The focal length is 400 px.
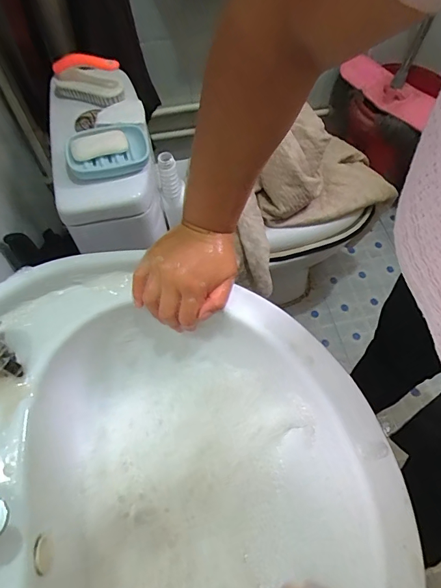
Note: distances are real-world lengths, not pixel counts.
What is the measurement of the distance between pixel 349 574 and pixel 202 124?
415mm

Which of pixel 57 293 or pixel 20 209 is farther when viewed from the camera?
pixel 20 209

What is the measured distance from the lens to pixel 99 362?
47.0 cm

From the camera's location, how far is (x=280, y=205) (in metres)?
0.844

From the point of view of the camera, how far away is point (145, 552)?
1.431 feet

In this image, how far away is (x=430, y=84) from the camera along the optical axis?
827mm

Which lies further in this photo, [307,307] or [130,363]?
[307,307]

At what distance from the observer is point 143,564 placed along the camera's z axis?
431 millimetres

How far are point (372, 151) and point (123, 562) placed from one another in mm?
1236

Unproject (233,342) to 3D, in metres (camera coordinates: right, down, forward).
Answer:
(0.015, 0.056, 0.467)

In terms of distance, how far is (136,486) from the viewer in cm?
46.4

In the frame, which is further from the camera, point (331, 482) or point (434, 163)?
point (331, 482)

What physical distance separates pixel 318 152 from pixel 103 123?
1.389ft

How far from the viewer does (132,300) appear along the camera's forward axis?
1.464ft

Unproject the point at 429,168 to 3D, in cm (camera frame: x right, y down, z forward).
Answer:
(11.6, -6.9, 22.3)

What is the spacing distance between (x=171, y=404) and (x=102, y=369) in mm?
92

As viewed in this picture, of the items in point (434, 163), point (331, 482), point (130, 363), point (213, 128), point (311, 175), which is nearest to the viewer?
point (434, 163)

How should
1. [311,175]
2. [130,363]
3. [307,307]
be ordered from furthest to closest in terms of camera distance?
[307,307]
[311,175]
[130,363]

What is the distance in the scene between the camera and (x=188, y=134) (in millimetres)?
1406

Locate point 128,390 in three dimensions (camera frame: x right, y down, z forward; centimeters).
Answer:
(-11.3, 11.9, 49.7)

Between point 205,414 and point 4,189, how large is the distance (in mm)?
693

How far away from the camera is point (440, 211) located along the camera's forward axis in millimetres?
213

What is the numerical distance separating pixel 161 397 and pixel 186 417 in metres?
0.039
